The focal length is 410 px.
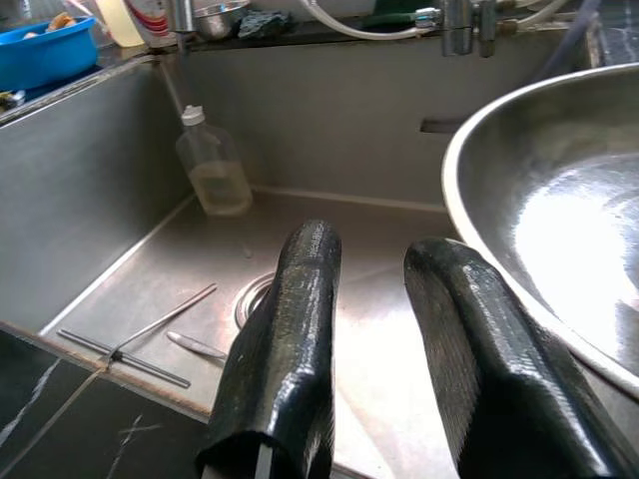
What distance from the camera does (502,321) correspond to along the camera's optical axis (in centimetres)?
6.2

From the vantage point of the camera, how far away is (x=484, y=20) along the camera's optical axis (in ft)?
0.950

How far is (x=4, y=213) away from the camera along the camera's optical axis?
42.7 cm

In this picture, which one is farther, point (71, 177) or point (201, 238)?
point (201, 238)

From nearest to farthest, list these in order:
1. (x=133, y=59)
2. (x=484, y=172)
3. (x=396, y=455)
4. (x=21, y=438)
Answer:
1. (x=21, y=438)
2. (x=484, y=172)
3. (x=396, y=455)
4. (x=133, y=59)

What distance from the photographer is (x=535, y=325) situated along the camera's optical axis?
0.063 meters

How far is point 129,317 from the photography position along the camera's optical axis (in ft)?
1.622

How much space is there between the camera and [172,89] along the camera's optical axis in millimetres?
600

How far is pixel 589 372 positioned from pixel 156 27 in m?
0.627

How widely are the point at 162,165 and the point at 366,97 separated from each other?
0.327 m

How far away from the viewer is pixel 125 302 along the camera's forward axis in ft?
1.693

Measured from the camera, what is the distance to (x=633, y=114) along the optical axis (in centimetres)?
17.1

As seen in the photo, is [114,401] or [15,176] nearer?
[114,401]

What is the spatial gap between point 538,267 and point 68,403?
0.550ft

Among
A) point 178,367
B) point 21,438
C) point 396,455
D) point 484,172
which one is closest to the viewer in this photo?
point 21,438

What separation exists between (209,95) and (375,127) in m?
0.255

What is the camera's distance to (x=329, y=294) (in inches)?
2.75

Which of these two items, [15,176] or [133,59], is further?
[133,59]

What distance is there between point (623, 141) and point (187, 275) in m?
0.493

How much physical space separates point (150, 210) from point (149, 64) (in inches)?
8.19

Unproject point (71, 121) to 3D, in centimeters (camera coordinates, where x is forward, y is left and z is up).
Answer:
(48.0, 29.7, 13.6)

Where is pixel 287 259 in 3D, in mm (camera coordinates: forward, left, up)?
(80, 6, -5)

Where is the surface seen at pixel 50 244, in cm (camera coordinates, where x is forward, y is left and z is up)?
(47.8, 32.1, -1.2)
